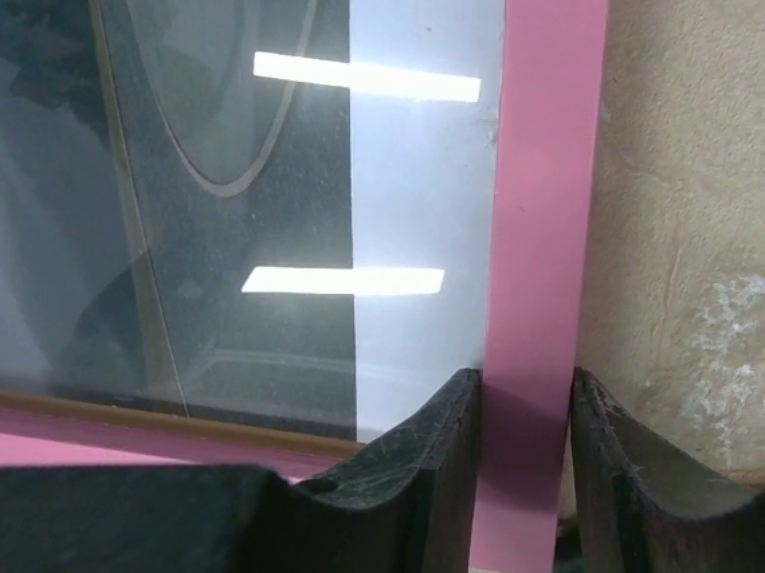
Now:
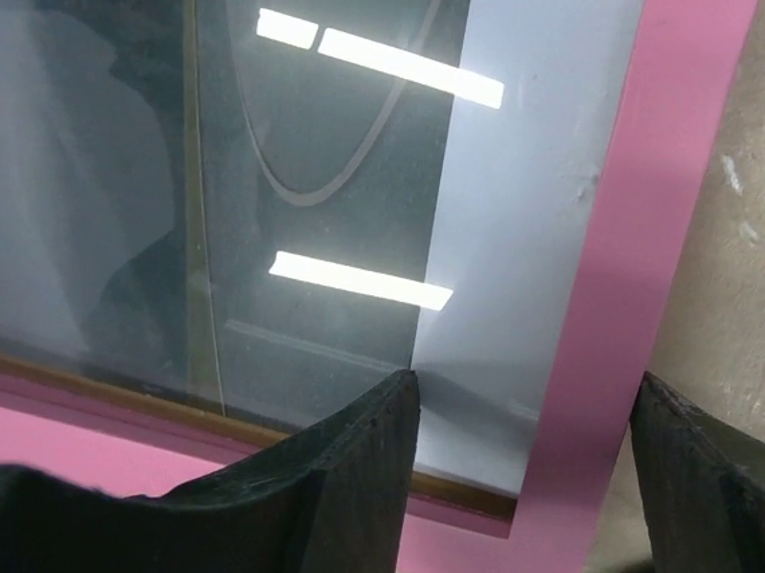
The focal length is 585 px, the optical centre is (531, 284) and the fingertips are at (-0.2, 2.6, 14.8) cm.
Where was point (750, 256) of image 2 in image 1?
[631, 184]
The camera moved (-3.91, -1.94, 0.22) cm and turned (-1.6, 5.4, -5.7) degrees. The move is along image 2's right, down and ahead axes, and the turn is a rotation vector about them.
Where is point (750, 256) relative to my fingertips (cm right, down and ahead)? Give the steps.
Same point in image 1: (631, 184)
Lens distortion: small
Without the rotation = (631, 184) rotated by (1.6, -5.4, 5.7) degrees = (586, 176)
Disparity in x = 586 - 750 = -164 px
Pixels from centre = 586 - 531 = 55 px
Depth = (focal length * move right - pixels from centre * move ahead) / disparity = (585 * (-3.91) - 55 * 0.22) / (-164) = (-2287.35 - 12.1) / (-164) = -2299.45 / (-164) = 14.0 cm
Right of the camera = (x - centre x) * depth / focal length = (750 - 531) * 14.0 / 585 = 5.2 cm
Down from the camera = (y - centre y) * depth / focal length = (256 - 284) * 14.0 / 585 = -0.7 cm
Offset = (right, down, depth) - fingertips = (5.2, -0.7, 14.0) - (-0.2, 2.6, 14.8) = (5.4, -3.3, -0.8) cm
Is that point where the fingertips would close? no
